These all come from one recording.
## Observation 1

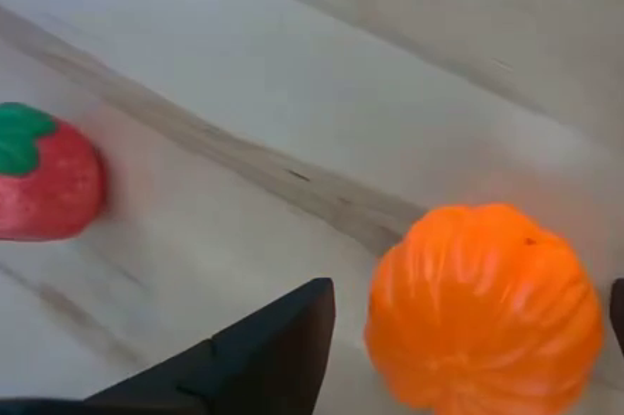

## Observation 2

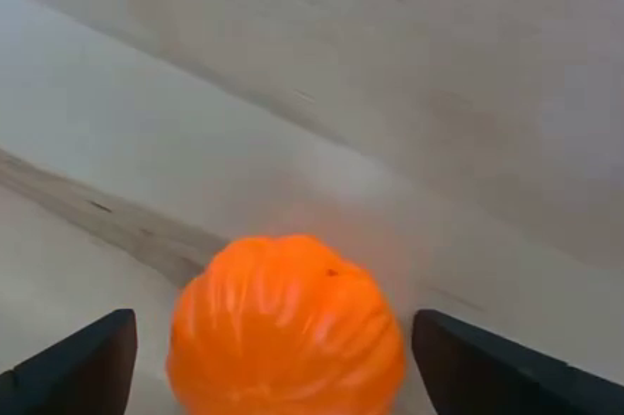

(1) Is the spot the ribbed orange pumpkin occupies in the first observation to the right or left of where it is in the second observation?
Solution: right
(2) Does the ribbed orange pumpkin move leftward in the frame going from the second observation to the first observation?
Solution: no
